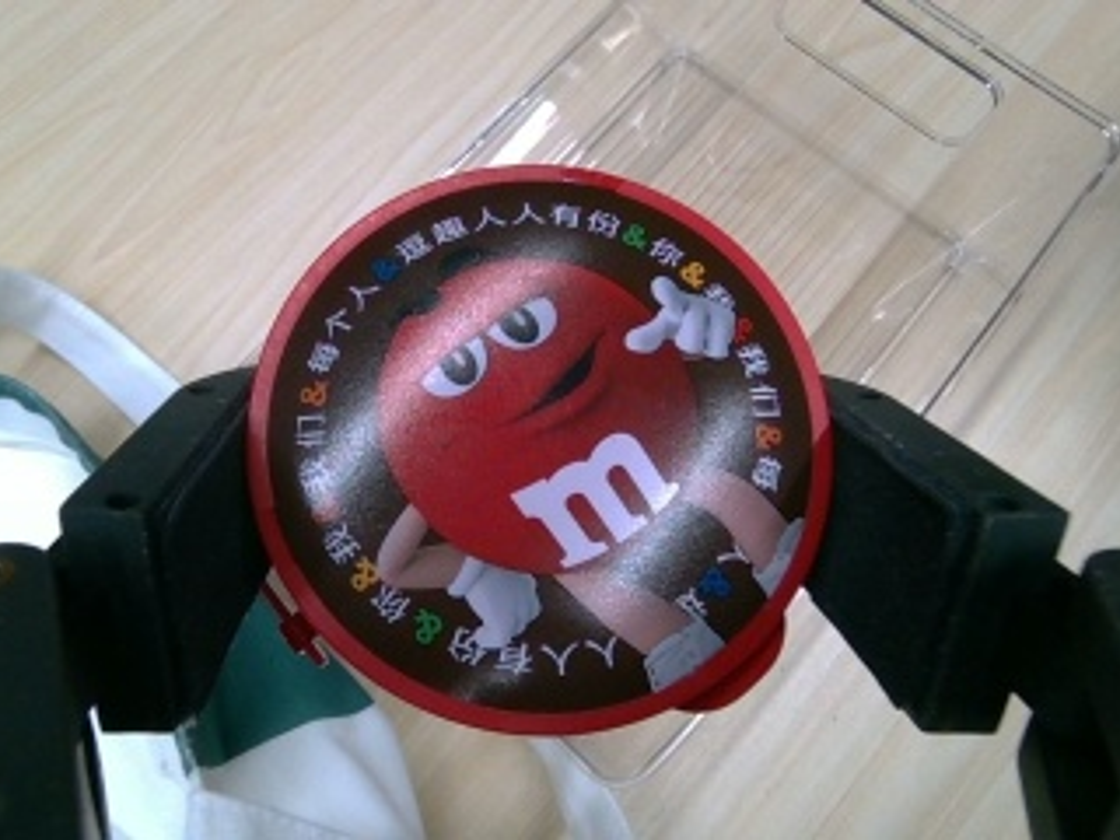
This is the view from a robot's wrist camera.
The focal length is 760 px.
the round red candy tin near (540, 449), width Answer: 5.8 cm.
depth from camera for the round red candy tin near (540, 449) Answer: 7.3 cm.
